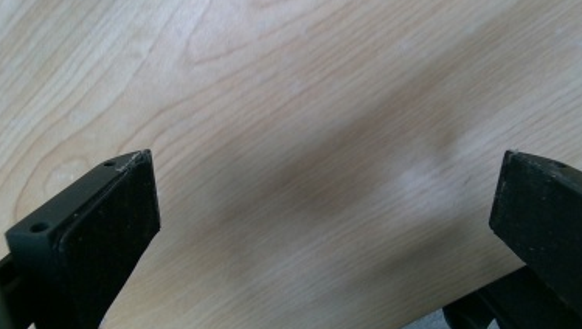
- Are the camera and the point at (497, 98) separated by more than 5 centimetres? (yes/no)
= yes
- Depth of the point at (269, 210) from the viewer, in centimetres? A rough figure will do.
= 13
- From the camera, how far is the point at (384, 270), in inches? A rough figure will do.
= 5
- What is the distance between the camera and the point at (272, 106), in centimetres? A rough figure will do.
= 11
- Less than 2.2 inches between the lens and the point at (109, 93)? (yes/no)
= no
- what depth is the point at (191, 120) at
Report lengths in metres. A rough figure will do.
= 0.12
